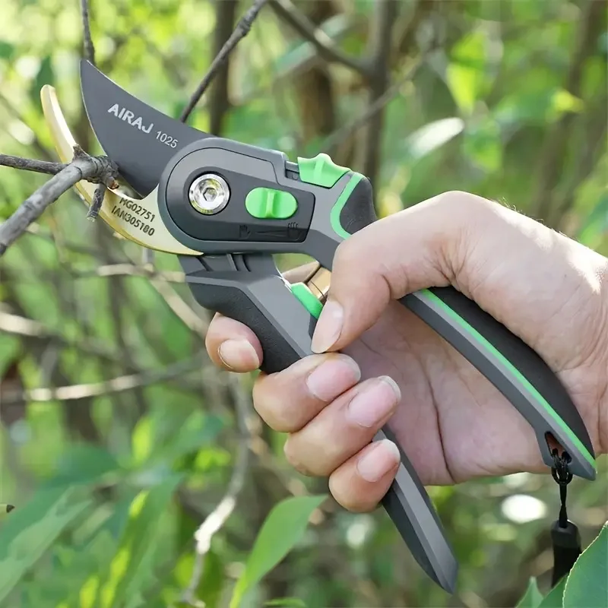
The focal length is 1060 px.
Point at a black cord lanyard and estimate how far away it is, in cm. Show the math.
Pixel: (562, 524)
Edges: (555, 449), (558, 581)
Apparent size = √((558 − 555)² + (581 − 449)²) = 132 px
Actual size ≈ 4.2 cm
Distance = focal length × actual size ÷ apparent size = 1060 × 4.2 ÷ 132 = 33.7 cm
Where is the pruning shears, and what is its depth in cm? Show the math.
Pixel: (250, 288)
Edges: (45, 87), (592, 478)
Apparent size = √((592 − 45)² + (478 − 87)²) = 672 px
Actual size ≈ 20.7 cm
Distance = focal length × actual size ÷ apparent size = 1060 × 20.7 ÷ 672 = 32.7 cm
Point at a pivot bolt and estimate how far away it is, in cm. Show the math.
Pixel: (209, 194)
Edges: (196, 210), (222, 177)
Apparent size = √((222 − 196)² + (210 − 177)²) = 42 px
Actual size ≈ 1.3 cm
Distance = focal length × actual size ÷ apparent size = 1060 × 1.3 ÷ 42 = 32.8 cm
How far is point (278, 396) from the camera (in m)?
0.35
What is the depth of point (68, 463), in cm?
41.3
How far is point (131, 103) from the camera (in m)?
0.33
